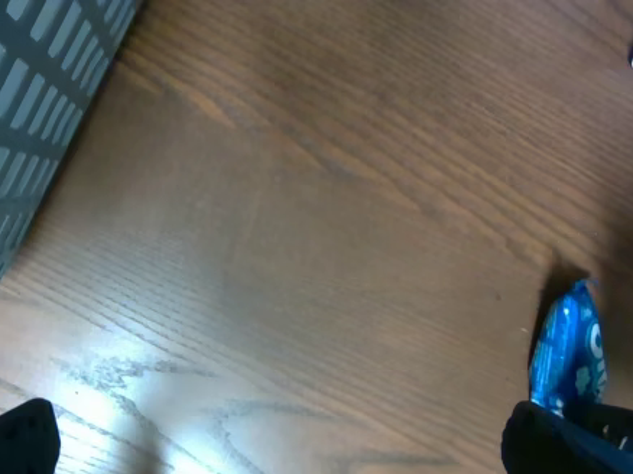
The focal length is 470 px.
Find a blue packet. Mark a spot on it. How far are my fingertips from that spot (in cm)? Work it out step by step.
Where the fingertips would meet: pixel (273, 427), depth ≈ 9.5 cm
Blue packet: pixel (568, 375), depth ≈ 38.3 cm
Ahead = object depth − fingertip depth = 38.3 − 9.5 = 28.8 cm
Right of the fingertips ≈ 24.0 cm
Down from the fingertips ≈ 6.0 cm
Total distance = √(ahead² + right² + down²) = √(28.8² + 24.0² + 6.0²) = 38.0 cm
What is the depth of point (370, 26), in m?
0.364
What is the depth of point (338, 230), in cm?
37.6
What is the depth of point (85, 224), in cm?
35.3
